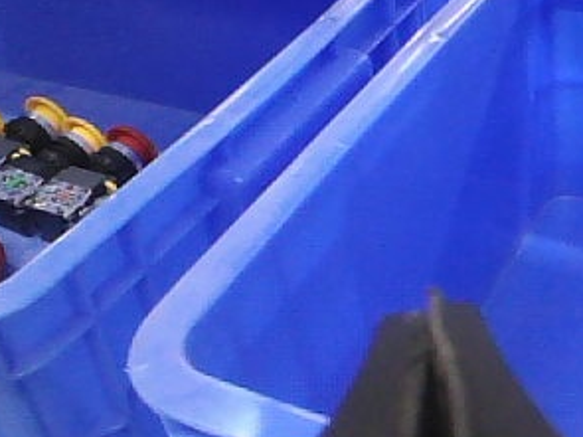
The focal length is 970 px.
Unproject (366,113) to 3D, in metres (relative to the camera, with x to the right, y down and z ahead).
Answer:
(0.028, -0.039, 0.365)

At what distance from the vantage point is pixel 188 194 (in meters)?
0.372

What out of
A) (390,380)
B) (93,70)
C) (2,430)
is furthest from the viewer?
(93,70)

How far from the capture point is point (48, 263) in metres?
0.325

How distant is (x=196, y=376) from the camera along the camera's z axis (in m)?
0.273

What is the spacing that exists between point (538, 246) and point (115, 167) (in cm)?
26.1

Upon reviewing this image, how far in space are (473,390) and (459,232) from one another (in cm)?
36.7

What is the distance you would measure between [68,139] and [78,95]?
104 millimetres

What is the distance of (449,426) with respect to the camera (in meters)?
0.089

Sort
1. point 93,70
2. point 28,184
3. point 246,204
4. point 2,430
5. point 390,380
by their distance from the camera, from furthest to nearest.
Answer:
point 93,70 → point 28,184 → point 246,204 → point 2,430 → point 390,380

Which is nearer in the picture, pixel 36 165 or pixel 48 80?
pixel 36 165

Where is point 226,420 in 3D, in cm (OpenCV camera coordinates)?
(-1.6, 5.1, 25.8)

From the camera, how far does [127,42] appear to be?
678mm

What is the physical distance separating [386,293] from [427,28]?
11.4cm

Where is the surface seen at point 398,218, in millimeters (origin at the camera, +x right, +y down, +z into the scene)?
(43, 0, 394)

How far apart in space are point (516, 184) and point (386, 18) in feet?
0.381

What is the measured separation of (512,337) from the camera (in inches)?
18.95

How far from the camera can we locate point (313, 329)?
0.351 meters

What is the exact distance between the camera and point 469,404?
0.090m

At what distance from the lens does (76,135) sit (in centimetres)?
63.5

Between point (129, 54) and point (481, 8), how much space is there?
0.325 m

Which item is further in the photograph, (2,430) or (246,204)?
(246,204)

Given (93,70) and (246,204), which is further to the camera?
(93,70)
